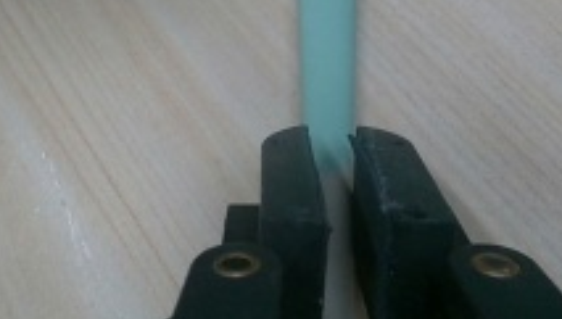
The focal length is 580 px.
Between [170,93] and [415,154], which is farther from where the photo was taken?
[170,93]

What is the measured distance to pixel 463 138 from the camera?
0.117m

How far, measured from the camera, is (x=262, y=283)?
66 mm

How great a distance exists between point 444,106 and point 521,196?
0.023 m

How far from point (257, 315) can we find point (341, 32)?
79mm

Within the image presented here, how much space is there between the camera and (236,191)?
0.387ft

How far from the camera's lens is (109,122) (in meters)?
0.126

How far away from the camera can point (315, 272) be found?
7.3 cm

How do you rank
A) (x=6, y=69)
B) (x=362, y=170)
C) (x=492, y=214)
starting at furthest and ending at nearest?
(x=6, y=69) > (x=492, y=214) > (x=362, y=170)

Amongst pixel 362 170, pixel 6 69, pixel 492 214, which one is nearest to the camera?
pixel 362 170

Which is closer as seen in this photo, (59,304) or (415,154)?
(415,154)

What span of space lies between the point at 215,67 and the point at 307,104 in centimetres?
2.8

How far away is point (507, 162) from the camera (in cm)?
11.4

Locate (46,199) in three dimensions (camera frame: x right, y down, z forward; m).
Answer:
(-0.050, 0.008, 0.122)

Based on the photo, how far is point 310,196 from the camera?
0.077m

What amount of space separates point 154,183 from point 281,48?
0.133ft

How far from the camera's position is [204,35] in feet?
0.430

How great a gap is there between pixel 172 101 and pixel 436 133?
0.187ft

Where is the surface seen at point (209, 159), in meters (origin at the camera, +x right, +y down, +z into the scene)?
(-0.015, 0.000, 0.121)

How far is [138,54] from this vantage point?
13.1 cm

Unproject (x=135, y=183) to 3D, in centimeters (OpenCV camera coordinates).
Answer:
(-3.0, 0.5, 12.1)

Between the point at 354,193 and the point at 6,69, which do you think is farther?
the point at 6,69

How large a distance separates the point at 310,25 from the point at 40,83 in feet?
0.207
